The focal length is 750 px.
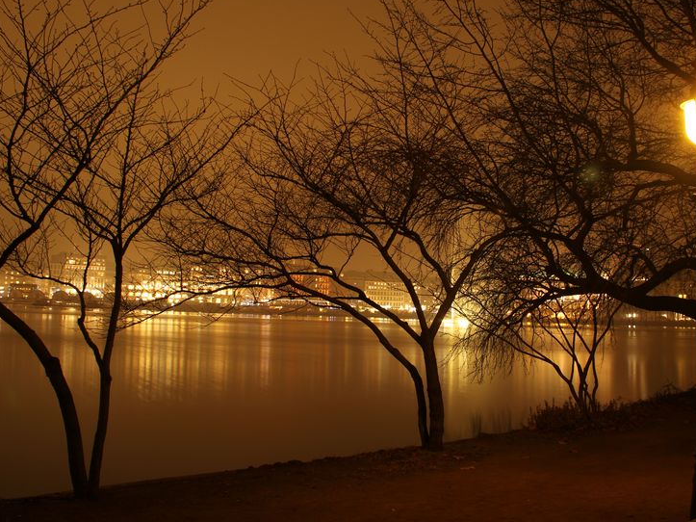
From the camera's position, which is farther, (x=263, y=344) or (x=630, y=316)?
(x=263, y=344)

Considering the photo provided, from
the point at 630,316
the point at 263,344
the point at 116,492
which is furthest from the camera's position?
the point at 263,344

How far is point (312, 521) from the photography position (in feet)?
26.1

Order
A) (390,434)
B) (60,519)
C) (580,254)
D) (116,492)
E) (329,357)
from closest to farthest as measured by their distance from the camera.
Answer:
1. (60,519)
2. (116,492)
3. (580,254)
4. (390,434)
5. (329,357)

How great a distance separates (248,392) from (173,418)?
20.2ft

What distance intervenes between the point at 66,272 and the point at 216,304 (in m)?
2.57

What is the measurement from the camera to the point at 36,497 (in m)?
9.60

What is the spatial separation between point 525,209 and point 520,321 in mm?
3739

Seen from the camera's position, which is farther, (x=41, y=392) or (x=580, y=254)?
(x=41, y=392)

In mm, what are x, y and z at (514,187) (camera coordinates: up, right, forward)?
(1057, 2390, 10625)

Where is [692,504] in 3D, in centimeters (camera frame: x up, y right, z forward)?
(-220, 311, 665)

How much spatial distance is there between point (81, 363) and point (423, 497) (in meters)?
32.4

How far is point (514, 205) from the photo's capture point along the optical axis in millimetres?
9918

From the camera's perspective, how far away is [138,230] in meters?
9.70

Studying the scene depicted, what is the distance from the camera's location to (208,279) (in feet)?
36.8

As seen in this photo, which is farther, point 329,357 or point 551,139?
point 329,357

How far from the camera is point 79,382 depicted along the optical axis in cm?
3090

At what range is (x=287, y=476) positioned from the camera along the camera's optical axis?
10770 millimetres

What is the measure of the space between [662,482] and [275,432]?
14.1m

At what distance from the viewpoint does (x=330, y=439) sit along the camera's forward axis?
67.4 feet

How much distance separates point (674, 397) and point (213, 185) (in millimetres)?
10972

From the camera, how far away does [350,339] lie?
71.3 m

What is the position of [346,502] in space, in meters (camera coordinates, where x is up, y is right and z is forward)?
(-2.79, -0.02, 8.73)
